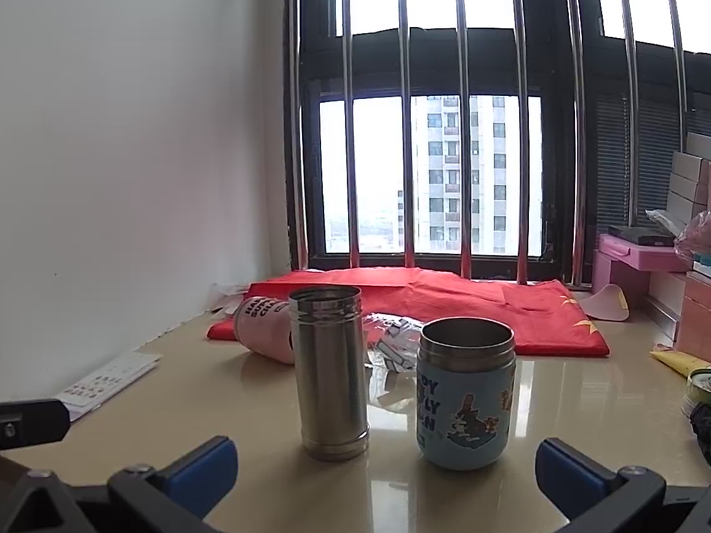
Would the blue printed cup located at 466,356 need a longer hook than the pink cup located at 261,320 to pull it in to the camera?
no
For a viewer looking at a mirror reflection of this photo, which item sits on the right-hand side, the blue printed cup located at 466,356 or the pink cup located at 261,320?
the pink cup
If a scanner swept across the photo starting from its right edge, which would it reach first, the blue printed cup located at 466,356 or the pink cup located at 261,320?
the blue printed cup
